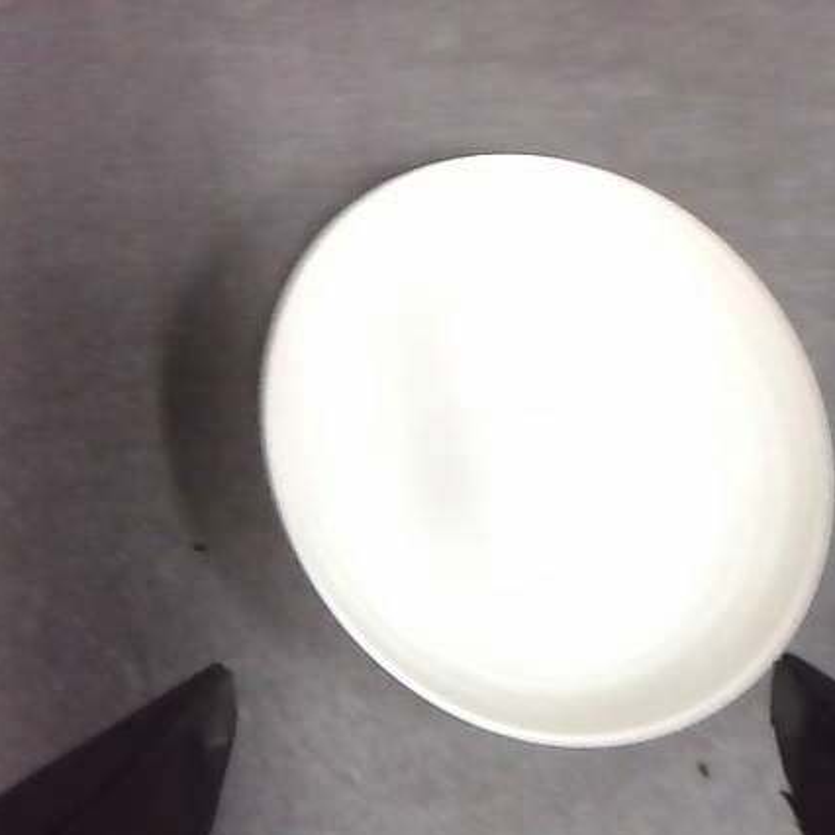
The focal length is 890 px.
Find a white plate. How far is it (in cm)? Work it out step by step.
Position in the image: (551, 451)
Edges: (410, 173), (685, 724)
Size in pixels = √((685 − 410)² + (724 − 173)²) = 616 px
Real size ≈ 20.4 cm
Depth = focal length × real size / size in pixels = 890 × 20.4 / 616 = 29.5 cm
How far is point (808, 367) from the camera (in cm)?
34.2
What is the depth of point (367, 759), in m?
0.28
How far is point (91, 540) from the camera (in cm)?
26.6
